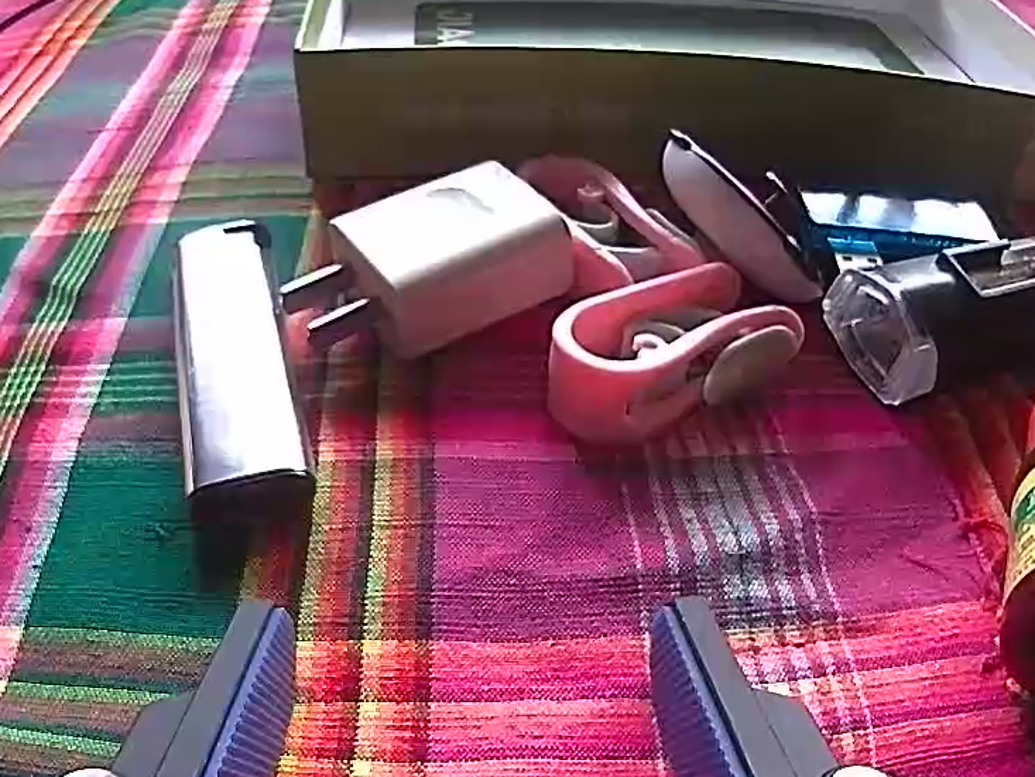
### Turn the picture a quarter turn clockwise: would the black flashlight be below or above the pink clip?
below

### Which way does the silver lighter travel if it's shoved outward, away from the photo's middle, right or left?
left

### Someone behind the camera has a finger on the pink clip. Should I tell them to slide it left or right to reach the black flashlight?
right

